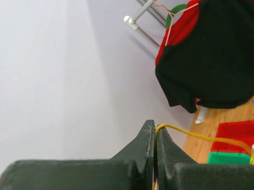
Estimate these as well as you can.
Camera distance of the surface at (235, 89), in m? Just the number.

0.796

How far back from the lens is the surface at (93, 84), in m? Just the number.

0.839

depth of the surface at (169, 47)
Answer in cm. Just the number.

78.3

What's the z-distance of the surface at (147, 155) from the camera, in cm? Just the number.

8.6

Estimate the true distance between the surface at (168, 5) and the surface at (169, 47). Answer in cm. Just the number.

25.4

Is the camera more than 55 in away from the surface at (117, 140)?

no

